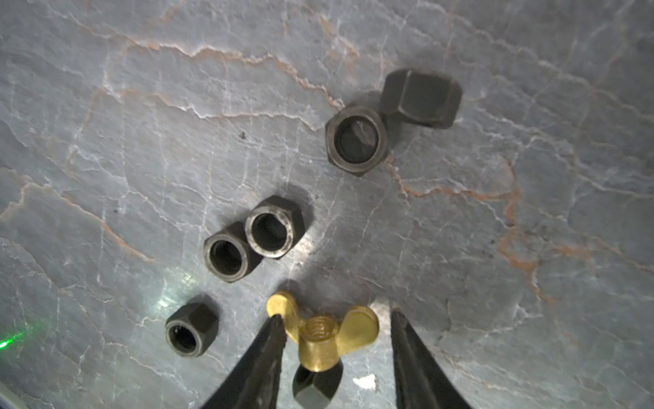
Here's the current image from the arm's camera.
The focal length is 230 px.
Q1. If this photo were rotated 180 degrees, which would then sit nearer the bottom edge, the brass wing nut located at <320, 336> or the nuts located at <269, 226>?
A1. the nuts

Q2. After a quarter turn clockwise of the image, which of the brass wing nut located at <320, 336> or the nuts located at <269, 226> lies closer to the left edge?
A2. the brass wing nut

